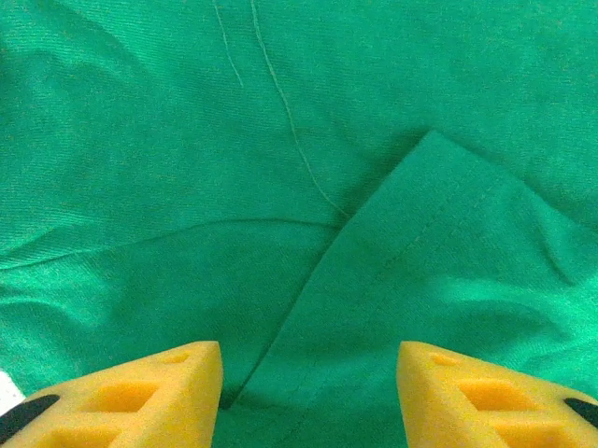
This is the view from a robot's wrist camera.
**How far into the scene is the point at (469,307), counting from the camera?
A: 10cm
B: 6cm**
A

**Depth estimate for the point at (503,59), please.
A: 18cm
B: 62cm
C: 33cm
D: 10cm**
D

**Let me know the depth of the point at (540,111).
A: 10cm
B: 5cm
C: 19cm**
A

